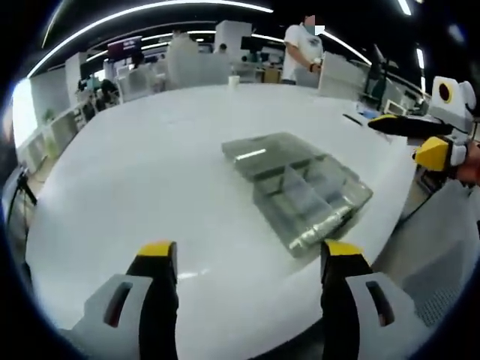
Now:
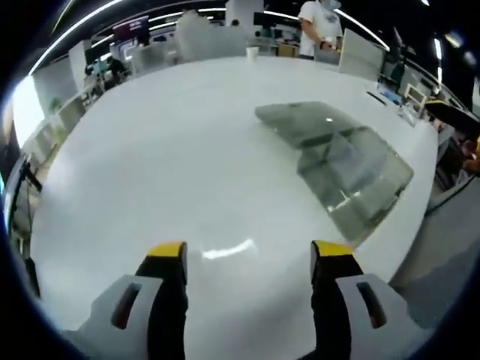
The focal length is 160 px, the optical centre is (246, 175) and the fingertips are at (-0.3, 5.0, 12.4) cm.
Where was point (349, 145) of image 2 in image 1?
[299, 177]
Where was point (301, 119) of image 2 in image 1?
[260, 153]
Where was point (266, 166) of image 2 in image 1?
[226, 197]
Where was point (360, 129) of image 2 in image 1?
[319, 158]
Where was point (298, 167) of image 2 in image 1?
[253, 198]
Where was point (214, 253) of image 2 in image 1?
[182, 274]
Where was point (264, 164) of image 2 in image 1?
[225, 195]
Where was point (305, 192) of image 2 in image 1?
[259, 220]
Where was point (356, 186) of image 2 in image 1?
[307, 213]
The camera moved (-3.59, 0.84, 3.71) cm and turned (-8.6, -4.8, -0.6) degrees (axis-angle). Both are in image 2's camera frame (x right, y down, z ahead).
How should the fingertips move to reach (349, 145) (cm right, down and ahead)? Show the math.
Same point in image 1: (299, 177)
Lens distortion: too large to triangulate
Depth by eye ~ 15.9 cm
Right of the camera ~ 12.2 cm
Down from the camera ~ -3.5 cm
Offset = (right, down, depth) - fingertips = (12.2, -3.5, 15.9) - (-0.3, 5.0, 12.4) = (12.5, -8.5, 3.5) cm
Is that point where the fingertips would close? no
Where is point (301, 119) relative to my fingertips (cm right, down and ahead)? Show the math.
Same point in image 1: (260, 153)
Lens distortion: too large to triangulate
Depth by eye ~ 24.0 cm
Right of the camera ~ 8.9 cm
Down from the camera ~ -9.2 cm
Offset = (right, down, depth) - fingertips = (8.9, -9.2, 24.0) - (-0.3, 5.0, 12.4) = (9.2, -14.2, 11.6) cm
Is that point where the fingertips would close? no
